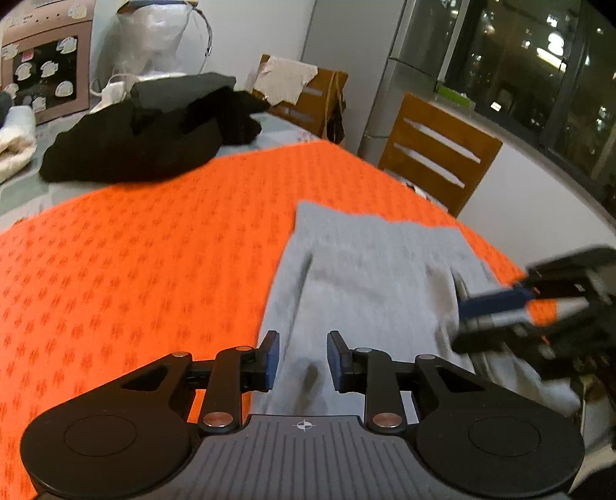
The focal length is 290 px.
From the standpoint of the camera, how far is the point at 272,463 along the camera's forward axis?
4.6cm

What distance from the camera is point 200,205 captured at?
0.30m

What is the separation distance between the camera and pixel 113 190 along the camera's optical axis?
11.41 inches

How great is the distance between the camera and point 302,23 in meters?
1.03

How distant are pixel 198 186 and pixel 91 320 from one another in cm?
21.2

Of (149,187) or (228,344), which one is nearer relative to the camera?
(228,344)

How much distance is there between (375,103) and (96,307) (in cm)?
125.3

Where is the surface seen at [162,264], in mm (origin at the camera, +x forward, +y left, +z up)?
(230, 124, 3)

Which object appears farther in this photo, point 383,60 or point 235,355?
point 383,60

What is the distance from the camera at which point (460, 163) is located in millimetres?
870

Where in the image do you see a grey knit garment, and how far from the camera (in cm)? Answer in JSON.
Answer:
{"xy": [370, 269], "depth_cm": 26.1}

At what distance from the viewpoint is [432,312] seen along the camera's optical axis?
232mm

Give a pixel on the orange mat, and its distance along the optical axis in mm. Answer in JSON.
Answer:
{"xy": [135, 250], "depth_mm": 233}

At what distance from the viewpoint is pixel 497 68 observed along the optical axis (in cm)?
105.9

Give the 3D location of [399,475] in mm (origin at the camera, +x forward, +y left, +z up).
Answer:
(42, -18, -40)

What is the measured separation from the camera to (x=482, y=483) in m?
0.04

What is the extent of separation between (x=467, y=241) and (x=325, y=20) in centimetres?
129.5

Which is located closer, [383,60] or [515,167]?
[383,60]

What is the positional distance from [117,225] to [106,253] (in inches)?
1.69
